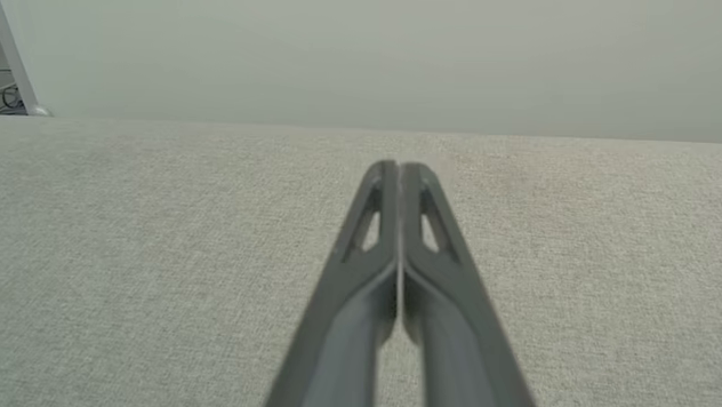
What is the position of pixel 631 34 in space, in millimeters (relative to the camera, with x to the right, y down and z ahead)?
(297, -184, 588)

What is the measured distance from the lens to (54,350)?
29.7 cm

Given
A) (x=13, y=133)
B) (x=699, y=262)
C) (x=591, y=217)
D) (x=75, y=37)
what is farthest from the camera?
(x=75, y=37)

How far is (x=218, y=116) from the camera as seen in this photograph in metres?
0.801

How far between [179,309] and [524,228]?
205 mm

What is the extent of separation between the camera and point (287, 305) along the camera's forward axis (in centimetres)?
30.9

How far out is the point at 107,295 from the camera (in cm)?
32.5

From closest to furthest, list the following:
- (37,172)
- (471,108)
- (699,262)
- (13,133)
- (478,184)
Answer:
(699,262), (478,184), (37,172), (13,133), (471,108)

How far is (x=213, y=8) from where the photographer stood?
0.702m

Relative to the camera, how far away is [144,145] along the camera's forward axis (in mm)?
488

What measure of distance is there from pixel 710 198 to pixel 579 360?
0.182 meters

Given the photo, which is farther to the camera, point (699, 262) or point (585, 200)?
point (585, 200)

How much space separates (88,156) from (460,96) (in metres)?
0.419

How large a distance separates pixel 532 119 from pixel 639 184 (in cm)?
30.2

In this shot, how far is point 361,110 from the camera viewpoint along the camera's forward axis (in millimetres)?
733

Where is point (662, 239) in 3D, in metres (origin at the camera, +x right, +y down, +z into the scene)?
(0.179, 0.021, 0.333)

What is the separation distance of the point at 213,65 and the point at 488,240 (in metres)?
0.539

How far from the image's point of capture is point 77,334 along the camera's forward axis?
30.4 cm

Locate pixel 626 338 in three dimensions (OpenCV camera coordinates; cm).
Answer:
(12.7, 6.4, 27.5)

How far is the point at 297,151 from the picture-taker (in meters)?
0.459

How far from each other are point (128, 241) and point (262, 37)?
0.419 meters

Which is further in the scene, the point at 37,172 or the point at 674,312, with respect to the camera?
the point at 37,172
